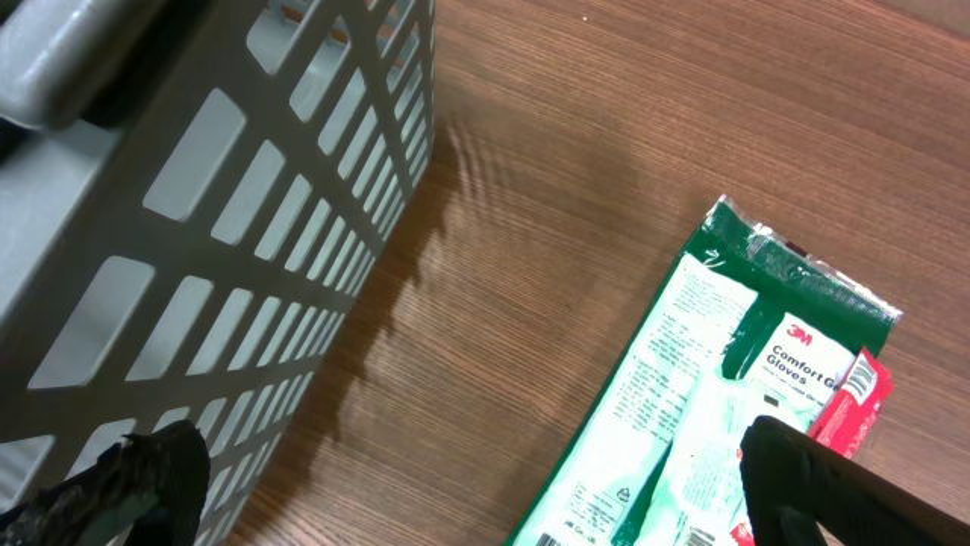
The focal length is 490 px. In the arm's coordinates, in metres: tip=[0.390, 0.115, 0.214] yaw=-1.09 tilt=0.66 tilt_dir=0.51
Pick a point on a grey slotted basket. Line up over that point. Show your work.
Grey slotted basket: at (132, 343)
Where the gripper would land: (493, 397)
Error right in the picture ≈ -0.081 m
Error up in the picture ≈ 0.020 m
Picture right, in the arm's axes = (cos(yaw), sin(yaw)) = (cos(-1.09), sin(-1.09)) = (0.462, -0.887)
Picture up, in the arm's axes = (-sin(yaw), cos(yaw)) = (0.887, 0.462)
Move = error right × picture right + error up × picture up = -0.081 × (0.462, -0.887) + 0.020 × (0.887, 0.462) = (-0.020, 0.081) m
New position = tip + move = (0.390, 0.115) + (-0.020, 0.081) = (0.370, 0.196) m
Length of the move = √((-0.020)² + 0.081²) = 0.083 m
Lined up before the move (within 0.02 m)? 0.083 ≥ 0.02, so no
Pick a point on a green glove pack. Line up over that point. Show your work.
Green glove pack: at (760, 323)
Where the gripper would land: (493, 397)
Error right in the picture ≈ 0.171 m
Error up in the picture ≈ 0.046 m
Picture right, in the arm's axes = (cos(yaw), sin(yaw)) = (cos(-1.09), sin(-1.09)) = (0.462, -0.887)
Picture up, in the arm's axes = (-sin(yaw), cos(yaw)) = (0.887, 0.462)
Move = error right × picture right + error up × picture up = 0.171 × (0.462, -0.887) + 0.046 × (0.887, 0.462) = (0.120, -0.130) m
New position = tip + move = (0.390, 0.115) + (0.120, -0.130) = (0.510, -0.015) m
Length of the move = √(0.120² + (-0.130)²) = 0.177 m
Lined up before the move (within 0.02 m)? 0.177 ≥ 0.02, so no
